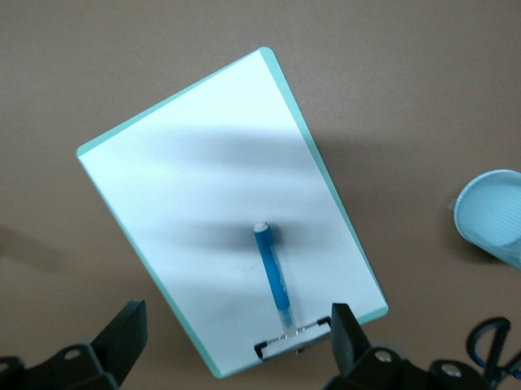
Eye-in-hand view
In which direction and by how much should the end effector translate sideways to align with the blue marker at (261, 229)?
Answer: 12 mm to the right.
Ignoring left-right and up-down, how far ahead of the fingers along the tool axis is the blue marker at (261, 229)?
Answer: ~159 mm.
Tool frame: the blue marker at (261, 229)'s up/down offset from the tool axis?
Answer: 8 mm up.
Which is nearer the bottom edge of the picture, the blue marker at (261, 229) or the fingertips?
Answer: The fingertips.
